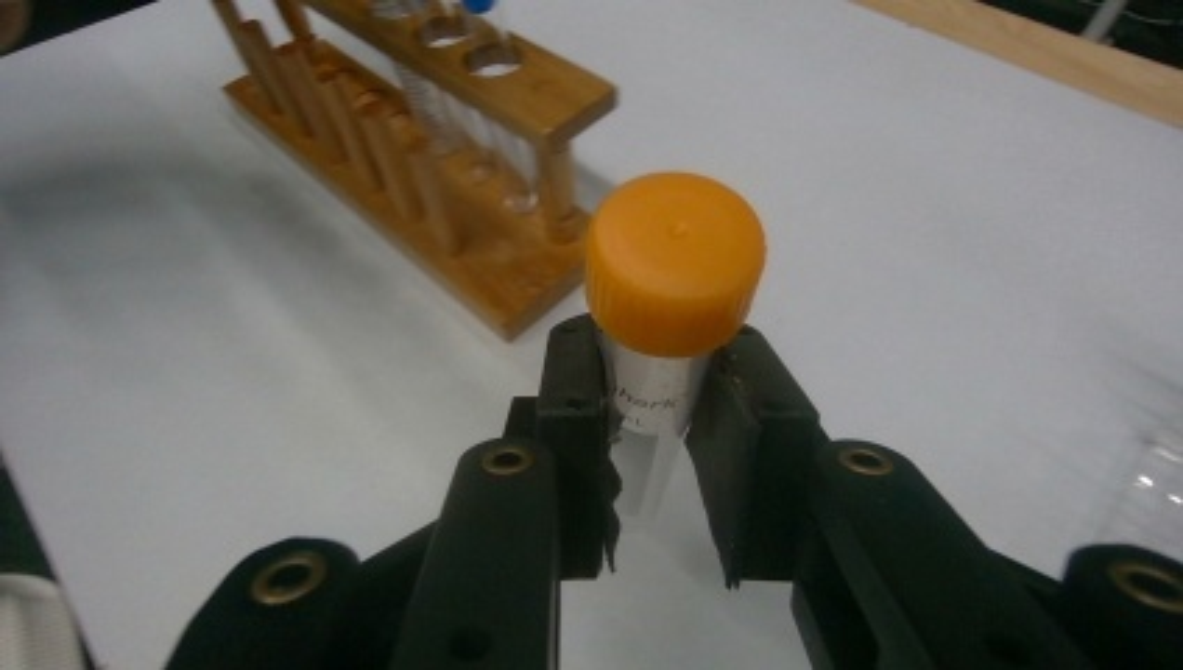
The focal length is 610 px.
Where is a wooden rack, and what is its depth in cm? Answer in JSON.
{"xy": [461, 185], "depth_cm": 28.5}
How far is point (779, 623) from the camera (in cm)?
18.7
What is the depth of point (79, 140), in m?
0.337
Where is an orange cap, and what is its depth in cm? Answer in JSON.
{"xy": [676, 235], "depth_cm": 5.6}
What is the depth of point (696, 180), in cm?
5.9
